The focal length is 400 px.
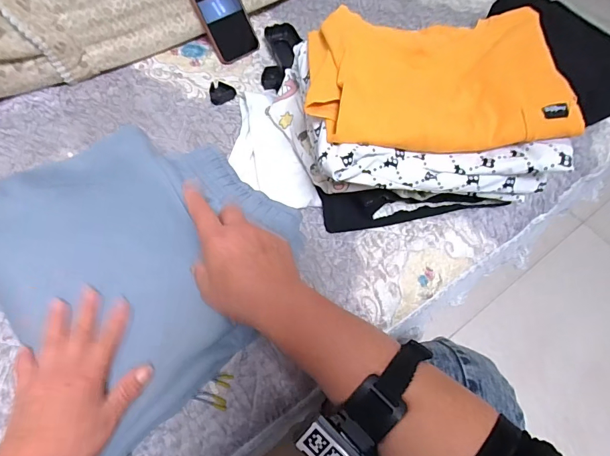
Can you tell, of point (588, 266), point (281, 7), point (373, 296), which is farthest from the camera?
point (588, 266)

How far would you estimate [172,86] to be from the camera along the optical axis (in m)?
0.61

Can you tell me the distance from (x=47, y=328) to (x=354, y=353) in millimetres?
308

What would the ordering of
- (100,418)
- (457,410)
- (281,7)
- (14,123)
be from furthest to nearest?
(281,7)
(14,123)
(100,418)
(457,410)

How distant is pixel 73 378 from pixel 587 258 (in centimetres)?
93.0

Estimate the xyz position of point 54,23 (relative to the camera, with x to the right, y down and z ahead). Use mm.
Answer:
(-335, -273, 529)

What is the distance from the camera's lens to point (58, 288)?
0.41 metres

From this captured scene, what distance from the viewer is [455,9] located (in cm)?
71.2

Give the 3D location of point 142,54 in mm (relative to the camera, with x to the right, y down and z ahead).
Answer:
(-255, -272, 622)

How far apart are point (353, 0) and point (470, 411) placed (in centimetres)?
69.7

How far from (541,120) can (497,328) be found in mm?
576

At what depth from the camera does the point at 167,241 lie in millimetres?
428

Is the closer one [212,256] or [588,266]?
[212,256]

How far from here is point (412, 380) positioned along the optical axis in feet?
0.97

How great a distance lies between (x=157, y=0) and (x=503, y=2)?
20.58 inches

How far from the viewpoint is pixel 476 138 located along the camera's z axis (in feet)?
1.38

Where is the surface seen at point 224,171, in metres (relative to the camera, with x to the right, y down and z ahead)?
(-0.099, -0.068, 0.485)

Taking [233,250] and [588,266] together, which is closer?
[233,250]

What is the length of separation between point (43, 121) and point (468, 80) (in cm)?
57.7

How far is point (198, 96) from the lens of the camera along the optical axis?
606 mm

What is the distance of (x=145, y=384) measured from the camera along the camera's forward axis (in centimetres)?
36.8

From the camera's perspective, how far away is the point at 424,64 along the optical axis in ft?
1.54

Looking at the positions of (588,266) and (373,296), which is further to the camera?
(588,266)
